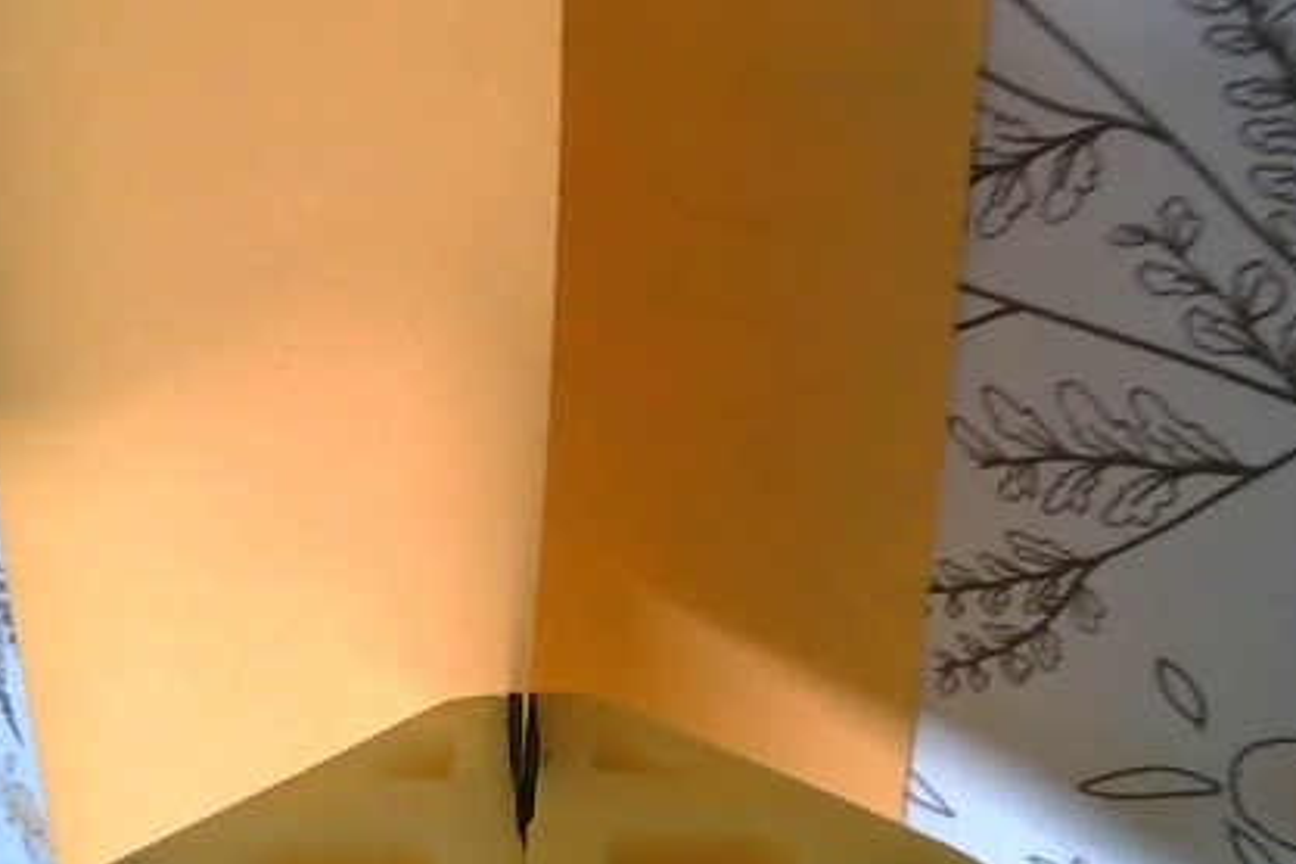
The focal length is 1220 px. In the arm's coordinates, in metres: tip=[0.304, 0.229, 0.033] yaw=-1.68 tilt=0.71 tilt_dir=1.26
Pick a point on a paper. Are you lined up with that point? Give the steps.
Paper: pixel (284, 110)
Going straight down, the gripper lands at: (667, 638)
Error right in the picture ≈ -0.034 m
Error up in the picture ≈ 0.046 m
Picture right, in the arm's axes = (cos(yaw), sin(yaw)) = (cos(-1.68), sin(-1.68)) = (-0.109, -0.994)
Picture up, in the arm's axes = (-sin(yaw), cos(yaw)) = (0.994, -0.109)
Move = error right × picture right + error up × picture up = -0.034 × (-0.109, -0.994) + 0.046 × (0.994, -0.109) = (0.049, 0.029) m
Goal = tip + move = (0.304, 0.229) + (0.049, 0.029) = (0.353, 0.258) m
Distance to move = √(0.049² + 0.029²) = 0.057 m
Lined up (within 0.02 m)? 0.057 ≥ 0.02, so no
